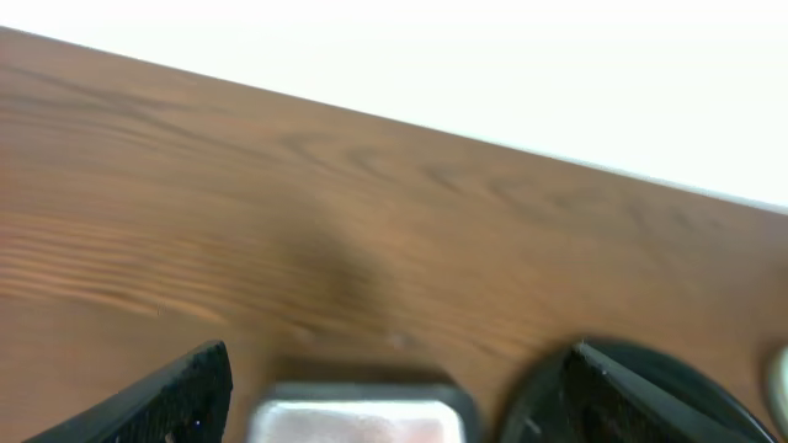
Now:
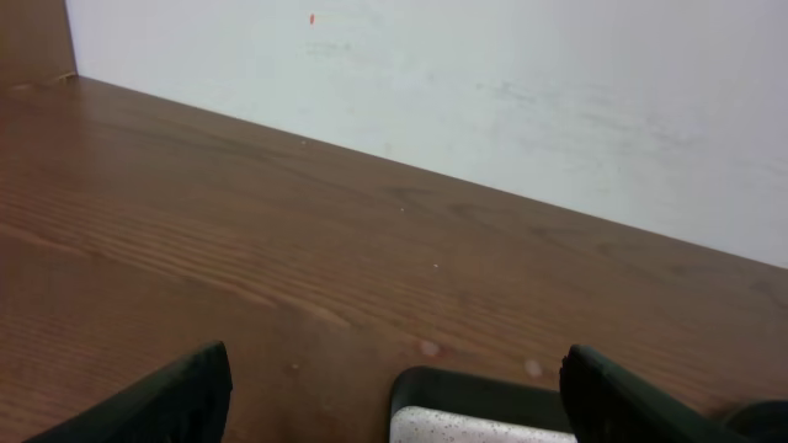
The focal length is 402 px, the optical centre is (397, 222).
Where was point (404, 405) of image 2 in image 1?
[271, 401]
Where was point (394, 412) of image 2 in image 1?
[256, 408]
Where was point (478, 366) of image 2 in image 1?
[345, 344]
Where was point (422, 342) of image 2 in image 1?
[298, 329]
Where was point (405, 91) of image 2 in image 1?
[291, 21]
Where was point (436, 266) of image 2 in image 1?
[321, 238]
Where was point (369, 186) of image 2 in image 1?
[261, 139]
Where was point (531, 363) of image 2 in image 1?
[394, 333]
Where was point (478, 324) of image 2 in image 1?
[352, 300]
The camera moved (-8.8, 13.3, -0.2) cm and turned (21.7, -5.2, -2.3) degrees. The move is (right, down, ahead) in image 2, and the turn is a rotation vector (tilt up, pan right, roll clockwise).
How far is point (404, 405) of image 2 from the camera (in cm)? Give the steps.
Same point in image 1: (271, 401)
Lens distortion: small
With the camera's turn undone = (271, 401) rotated by (-21.7, 5.2, 2.3) degrees = (267, 617)
Shift in y = 617 - 405 = 212 px
Pixels from centre = 617 - 222 = 395 px
Depth = (focal length · move down - pixels from centre · move ahead) / shift = (402 · 13.3 - 395 · (-0.2)) / 212 = (5346.6 - (-79)) / 212 = 5425.6 / 212 = 25.6 cm
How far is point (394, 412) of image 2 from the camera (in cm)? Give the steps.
Same point in image 1: (256, 408)
Lens distortion: small
With the camera's turn undone = (256, 408) rotated by (-21.7, 5.2, 2.3) degrees = (247, 626)
Shift in y = 626 - 412 = 214 px
Pixels from centre = 626 - 222 = 404 px
Depth = (focal length · move down - pixels from centre · move ahead) / shift = (402 · 13.3 - 404 · (-0.2)) / 214 = (5346.6 - (-80.8)) / 214 = 5427.4 / 214 = 25.4 cm
